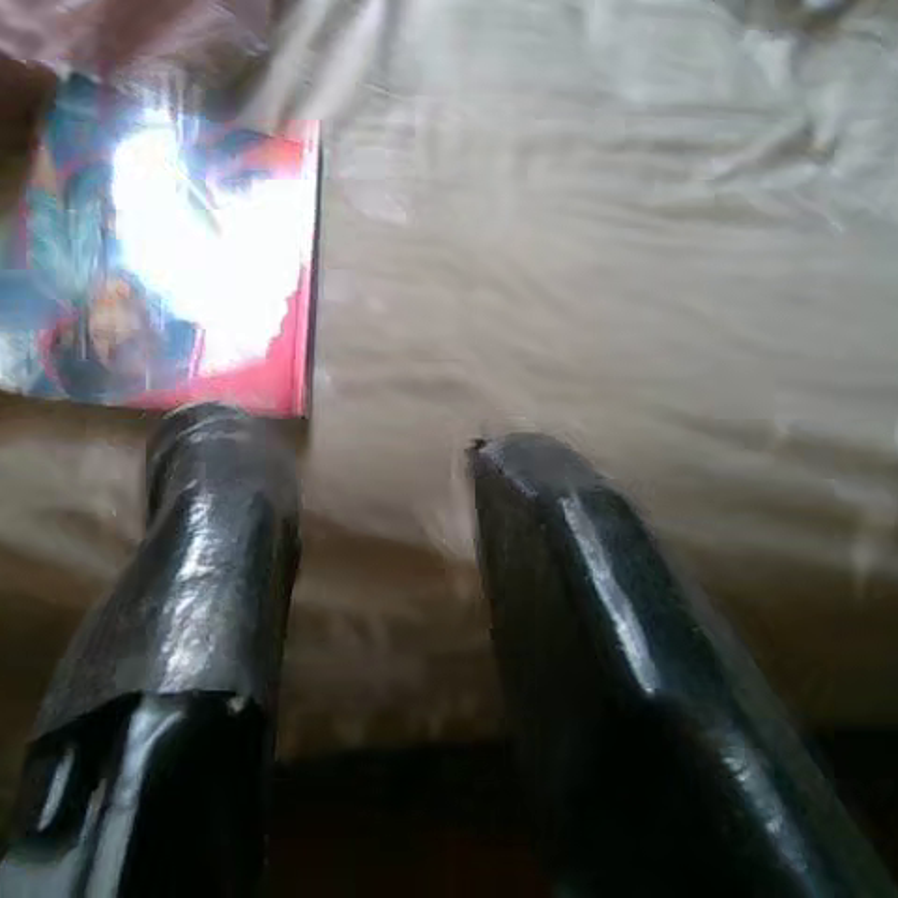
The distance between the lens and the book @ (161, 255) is 38.3 cm.
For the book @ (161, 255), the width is 15.3 cm.
